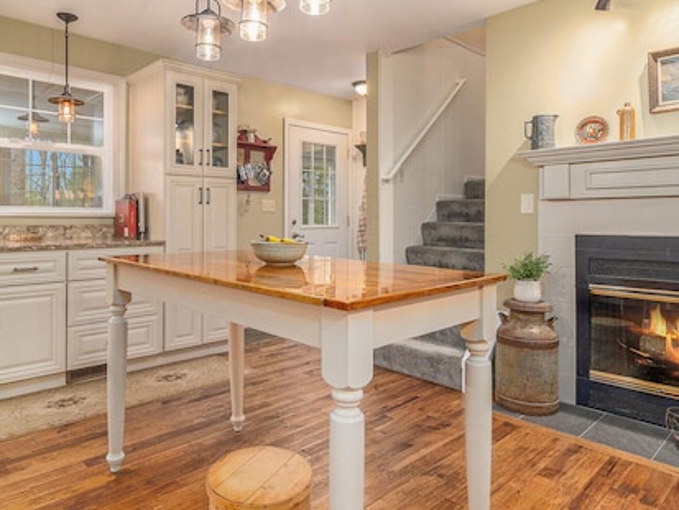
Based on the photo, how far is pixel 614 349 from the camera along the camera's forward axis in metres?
2.98

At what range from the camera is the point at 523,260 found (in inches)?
124

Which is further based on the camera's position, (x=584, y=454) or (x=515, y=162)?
(x=515, y=162)

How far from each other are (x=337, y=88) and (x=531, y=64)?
2391mm

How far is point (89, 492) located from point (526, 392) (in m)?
2.29

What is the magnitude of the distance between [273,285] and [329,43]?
10.1 ft

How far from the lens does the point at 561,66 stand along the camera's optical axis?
310cm

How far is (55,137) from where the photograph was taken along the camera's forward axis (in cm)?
353

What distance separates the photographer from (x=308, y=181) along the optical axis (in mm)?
5302

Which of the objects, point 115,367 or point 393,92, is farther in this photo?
point 393,92

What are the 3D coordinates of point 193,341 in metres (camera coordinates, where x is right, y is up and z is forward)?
(-1.17, -0.68, 3.85)

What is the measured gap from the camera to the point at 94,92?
147 inches

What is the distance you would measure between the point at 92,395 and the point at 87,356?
352 millimetres

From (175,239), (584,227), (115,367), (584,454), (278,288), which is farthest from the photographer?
(175,239)

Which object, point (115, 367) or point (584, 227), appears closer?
point (115, 367)

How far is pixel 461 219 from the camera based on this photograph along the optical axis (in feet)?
15.1

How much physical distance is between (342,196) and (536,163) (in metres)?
2.79

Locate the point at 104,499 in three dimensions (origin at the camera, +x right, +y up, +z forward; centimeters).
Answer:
(-93, -96, 192)

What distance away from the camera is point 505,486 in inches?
85.0

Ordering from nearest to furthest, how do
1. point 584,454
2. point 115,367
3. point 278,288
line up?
1. point 278,288
2. point 115,367
3. point 584,454

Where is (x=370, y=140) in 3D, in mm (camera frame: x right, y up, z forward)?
(256, 976, 4153)

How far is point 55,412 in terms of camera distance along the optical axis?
9.04 ft

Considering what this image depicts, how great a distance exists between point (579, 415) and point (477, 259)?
55.2 inches
